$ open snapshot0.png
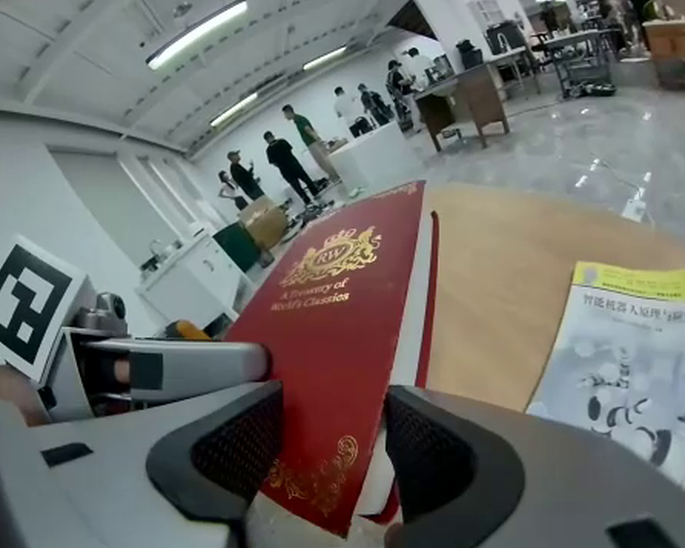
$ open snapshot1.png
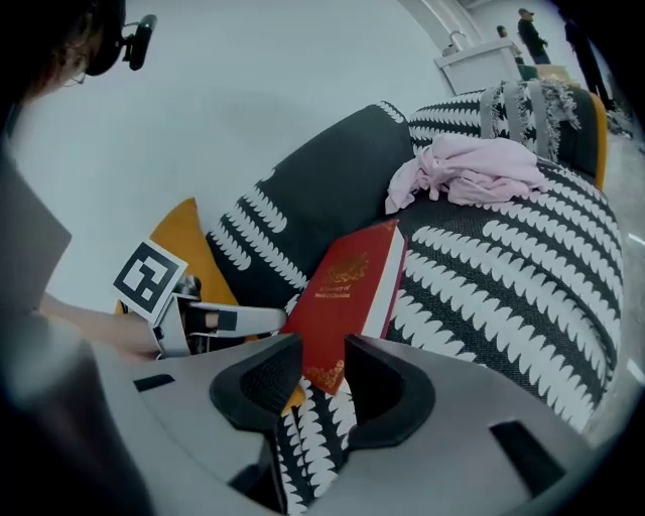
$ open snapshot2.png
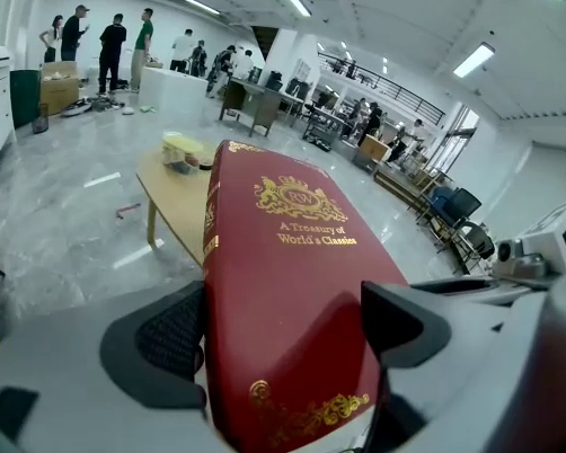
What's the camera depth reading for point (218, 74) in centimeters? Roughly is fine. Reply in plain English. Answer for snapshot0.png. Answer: 280 cm from the camera.
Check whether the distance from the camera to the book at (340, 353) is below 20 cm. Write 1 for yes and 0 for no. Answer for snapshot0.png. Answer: 1
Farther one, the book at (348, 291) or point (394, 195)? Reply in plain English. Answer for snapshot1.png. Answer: Point (394, 195) is further.
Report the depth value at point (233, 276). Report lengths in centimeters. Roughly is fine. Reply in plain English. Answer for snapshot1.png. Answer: It's about 36 cm away.
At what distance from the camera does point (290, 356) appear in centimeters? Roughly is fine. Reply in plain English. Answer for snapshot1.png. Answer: Point (290, 356) sits about 9 cm away.
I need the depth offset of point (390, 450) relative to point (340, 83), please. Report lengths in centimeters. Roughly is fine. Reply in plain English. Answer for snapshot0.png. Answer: Just about -406 cm.
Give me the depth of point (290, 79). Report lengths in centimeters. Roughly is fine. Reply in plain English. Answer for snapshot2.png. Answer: 362 cm, roughly.
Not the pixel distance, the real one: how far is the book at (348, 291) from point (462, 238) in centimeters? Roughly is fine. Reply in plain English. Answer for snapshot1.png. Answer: They're about 21 cm apart.
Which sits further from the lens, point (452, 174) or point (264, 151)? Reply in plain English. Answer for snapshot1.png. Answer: Point (264, 151) is the farther one.
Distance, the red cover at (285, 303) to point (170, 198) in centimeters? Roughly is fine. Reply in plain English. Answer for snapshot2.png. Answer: It comes to 40 cm.
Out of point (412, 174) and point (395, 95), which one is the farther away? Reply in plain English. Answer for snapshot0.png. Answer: The more distant is point (395, 95).
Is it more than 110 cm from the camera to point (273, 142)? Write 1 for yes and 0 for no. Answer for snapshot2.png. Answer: 1
